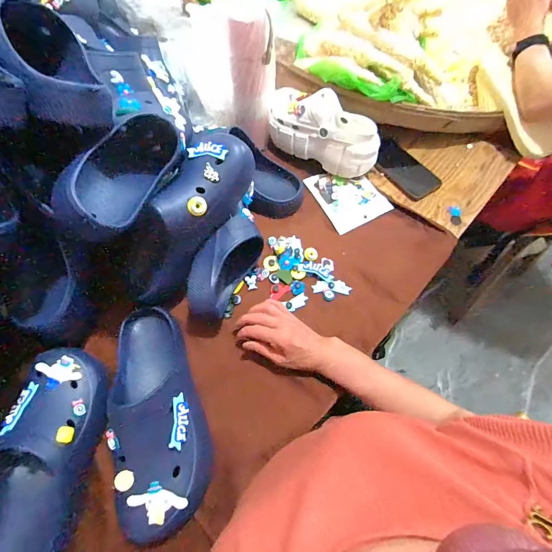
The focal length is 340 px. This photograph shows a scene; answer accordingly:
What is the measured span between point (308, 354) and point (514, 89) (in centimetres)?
66.9

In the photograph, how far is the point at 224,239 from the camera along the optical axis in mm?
511

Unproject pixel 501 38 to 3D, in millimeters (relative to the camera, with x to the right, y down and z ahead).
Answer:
(499, -526, 748)

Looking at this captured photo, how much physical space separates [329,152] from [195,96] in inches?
11.69

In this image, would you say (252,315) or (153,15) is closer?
(252,315)

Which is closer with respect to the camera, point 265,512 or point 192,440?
point 265,512

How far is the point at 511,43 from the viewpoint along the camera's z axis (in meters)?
0.716

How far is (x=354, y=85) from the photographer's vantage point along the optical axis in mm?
612

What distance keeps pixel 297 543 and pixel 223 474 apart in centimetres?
23.3

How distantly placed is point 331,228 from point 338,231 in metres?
0.015

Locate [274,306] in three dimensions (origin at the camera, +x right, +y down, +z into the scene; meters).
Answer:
(-0.003, 0.046, 0.512)

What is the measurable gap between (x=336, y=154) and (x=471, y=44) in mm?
727

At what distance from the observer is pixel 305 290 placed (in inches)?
22.39

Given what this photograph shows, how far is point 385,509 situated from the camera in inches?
9.56

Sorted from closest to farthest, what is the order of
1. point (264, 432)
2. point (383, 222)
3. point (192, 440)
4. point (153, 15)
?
1. point (192, 440)
2. point (264, 432)
3. point (383, 222)
4. point (153, 15)

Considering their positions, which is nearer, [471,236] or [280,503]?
[280,503]

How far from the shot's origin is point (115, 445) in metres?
0.399

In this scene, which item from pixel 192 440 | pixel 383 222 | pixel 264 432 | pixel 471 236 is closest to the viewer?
pixel 192 440

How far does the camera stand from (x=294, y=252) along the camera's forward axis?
0.598m

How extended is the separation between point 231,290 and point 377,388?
0.880ft

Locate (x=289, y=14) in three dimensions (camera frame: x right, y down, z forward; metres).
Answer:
(0.036, -0.678, 0.877)

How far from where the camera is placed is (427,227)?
62.0 centimetres

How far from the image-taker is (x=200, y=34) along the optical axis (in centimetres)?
60.8
